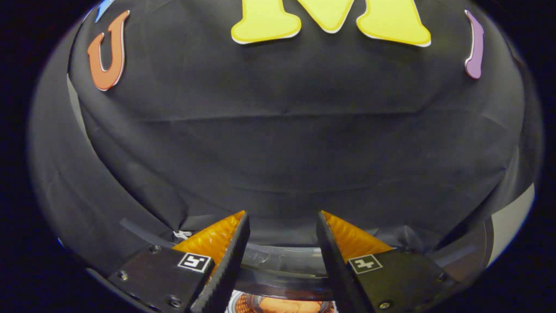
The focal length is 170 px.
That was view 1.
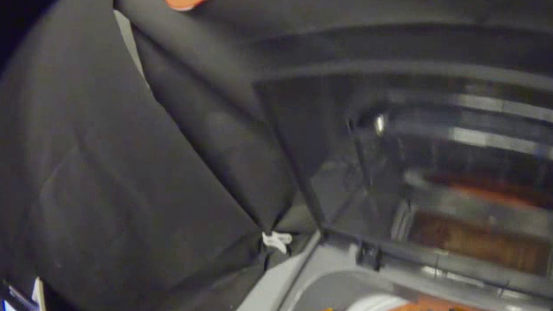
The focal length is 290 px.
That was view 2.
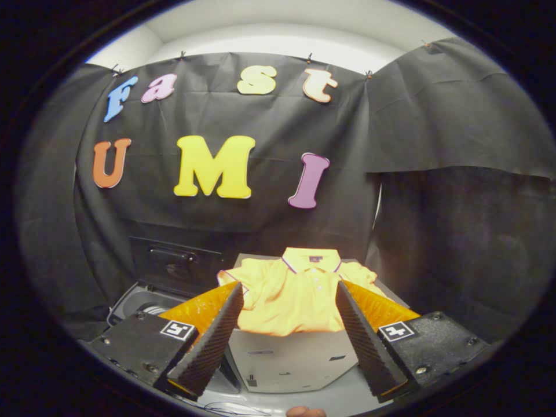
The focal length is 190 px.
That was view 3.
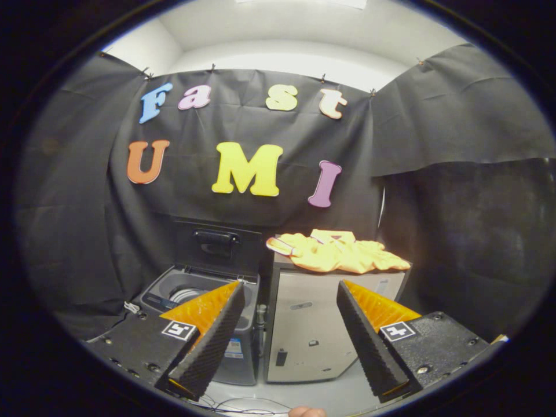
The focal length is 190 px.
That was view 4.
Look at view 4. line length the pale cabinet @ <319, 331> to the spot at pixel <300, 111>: 1194 mm
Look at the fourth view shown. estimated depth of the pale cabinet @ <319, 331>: 393 mm
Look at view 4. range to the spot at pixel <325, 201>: 1013 mm
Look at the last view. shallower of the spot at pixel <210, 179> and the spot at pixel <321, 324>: The spot at pixel <321, 324>
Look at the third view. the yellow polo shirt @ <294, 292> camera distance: 346 mm
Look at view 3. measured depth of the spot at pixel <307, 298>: 327 mm
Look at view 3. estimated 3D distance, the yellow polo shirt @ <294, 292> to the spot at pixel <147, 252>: 508 mm
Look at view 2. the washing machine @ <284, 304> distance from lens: 251 mm
